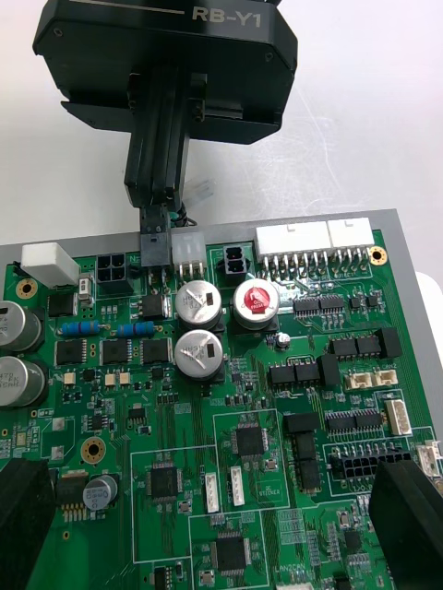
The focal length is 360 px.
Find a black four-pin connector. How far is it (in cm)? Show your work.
Position in the image: (116, 271)
Opposite edges: (115, 253), (115, 292)
Size in pixels = 292 − 253 = 39 px
Physical size ≈ 1.6 cm
Distance = focal length × physical size ÷ size in pixels = 360 × 1.6 ÷ 39 = 14.8 cm
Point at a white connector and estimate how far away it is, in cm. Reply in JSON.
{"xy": [188, 249], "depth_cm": 15.3}
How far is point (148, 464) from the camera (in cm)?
13.6
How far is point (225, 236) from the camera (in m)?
0.162
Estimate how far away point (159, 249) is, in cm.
14.9
